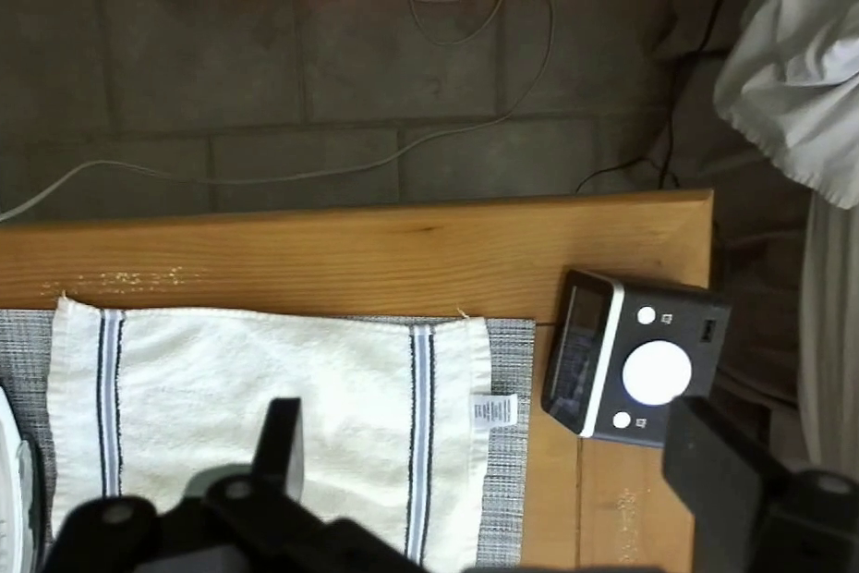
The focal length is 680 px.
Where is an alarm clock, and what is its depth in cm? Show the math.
Position in the image: (640, 335)
Edge pixels: (617, 441), (650, 281)
Span in the image = sqrt((650 - 617)^2 + (441 - 281)^2) = 163 px
True span: about 10.1 cm
Distance = focal length * true span / span in the image = 680 * 10.1 / 163 = 42.1 cm
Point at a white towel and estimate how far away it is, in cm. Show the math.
Position in the image: (168, 377)
Edge pixels: (51, 427), (486, 448)
Span in the image = sqrt((486 - 51)^2 + (448 - 427)^2) = 436 px
True span: about 32.4 cm
Distance = focal length * true span / span in the image = 680 * 32.4 / 436 = 50.5 cm
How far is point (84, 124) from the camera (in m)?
1.101
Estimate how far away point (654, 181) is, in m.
1.002
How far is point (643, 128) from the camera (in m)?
1.039
